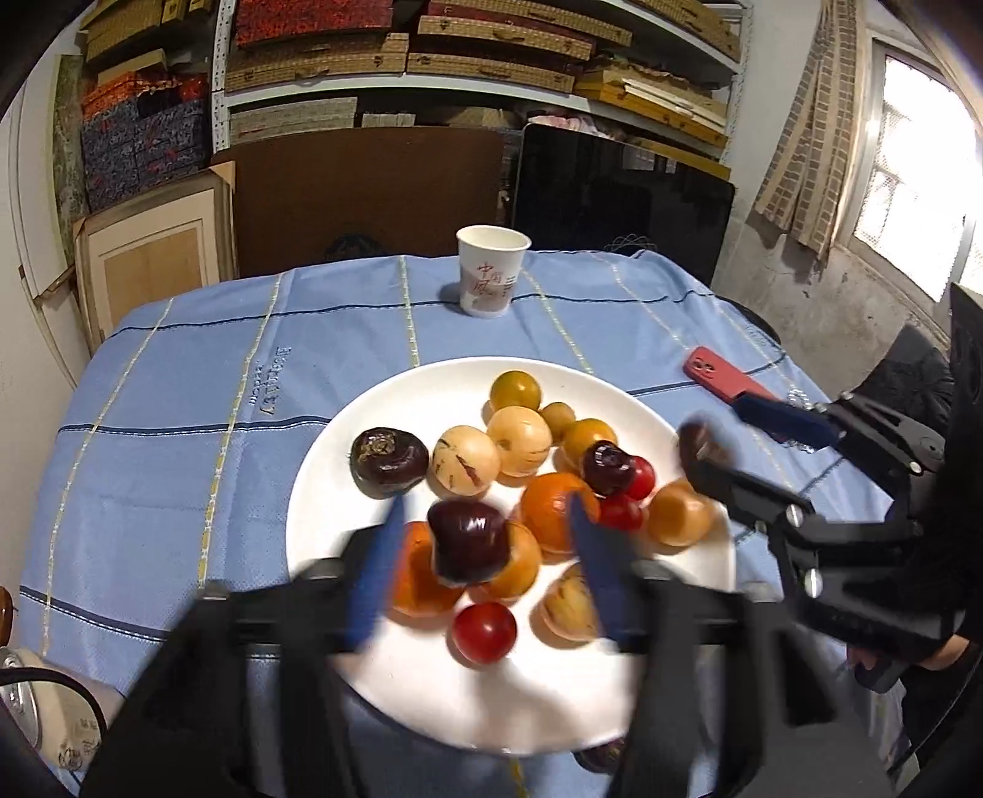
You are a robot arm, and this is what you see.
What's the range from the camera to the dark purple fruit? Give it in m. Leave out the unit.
0.115
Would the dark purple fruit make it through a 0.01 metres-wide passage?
no
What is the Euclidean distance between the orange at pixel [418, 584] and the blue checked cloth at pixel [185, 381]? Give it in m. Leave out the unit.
0.293
